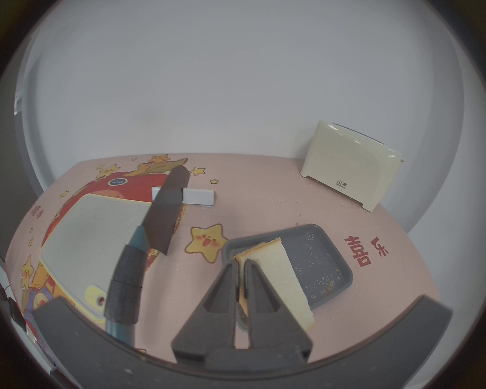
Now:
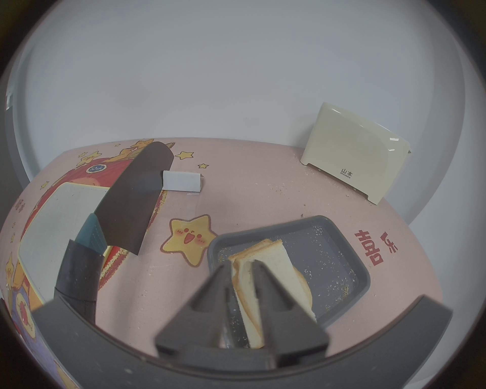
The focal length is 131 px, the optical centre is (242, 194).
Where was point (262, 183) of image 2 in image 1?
[264, 196]
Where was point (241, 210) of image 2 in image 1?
[246, 220]
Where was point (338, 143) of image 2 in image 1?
[333, 157]
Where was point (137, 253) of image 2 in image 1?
[166, 253]
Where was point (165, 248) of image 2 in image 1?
[188, 249]
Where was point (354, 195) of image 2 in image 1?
[349, 204]
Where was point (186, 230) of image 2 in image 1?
[204, 236]
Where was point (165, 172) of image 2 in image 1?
[184, 189]
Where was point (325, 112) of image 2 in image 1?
[320, 129]
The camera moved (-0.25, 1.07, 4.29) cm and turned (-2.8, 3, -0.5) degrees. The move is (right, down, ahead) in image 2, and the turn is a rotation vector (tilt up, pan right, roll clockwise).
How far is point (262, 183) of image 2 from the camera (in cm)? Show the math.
In image 1: (264, 196)
Lens distortion: small
With the camera's turn undone = (264, 196) rotated by (2.8, -3, 0.5) degrees = (257, 190)
Disparity in y = 190 − 183 = 7 px, too small to triangulate
Depth ≈ 22.3 cm
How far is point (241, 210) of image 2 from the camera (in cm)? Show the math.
In image 1: (246, 220)
Lens distortion: small
With the camera's turn undone = (246, 220) rotated by (2.8, -3, 0.5) degrees = (239, 213)
Disparity in y = 213 − 210 = 3 px, too small to triangulate
Depth ≈ 16.9 cm
